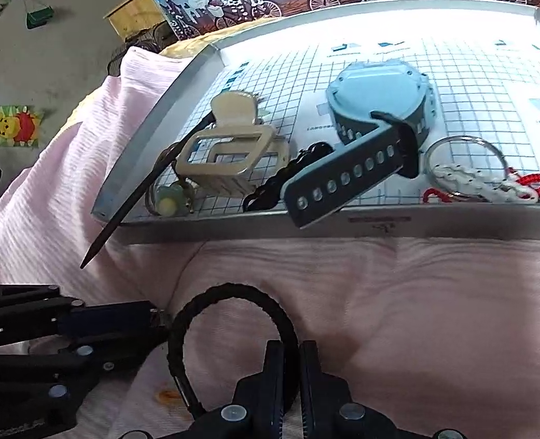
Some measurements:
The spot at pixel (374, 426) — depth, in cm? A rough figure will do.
6 cm, roughly.
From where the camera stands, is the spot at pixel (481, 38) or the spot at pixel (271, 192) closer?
The spot at pixel (271, 192) is in front.
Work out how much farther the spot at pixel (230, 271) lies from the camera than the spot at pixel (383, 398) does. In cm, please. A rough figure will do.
Something like 6 cm.
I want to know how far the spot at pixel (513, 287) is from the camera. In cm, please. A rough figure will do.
Close to 9 cm.
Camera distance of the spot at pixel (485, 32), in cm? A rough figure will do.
Estimated at 21 cm.
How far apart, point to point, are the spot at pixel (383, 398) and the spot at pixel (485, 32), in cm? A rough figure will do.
It's about 31 cm.
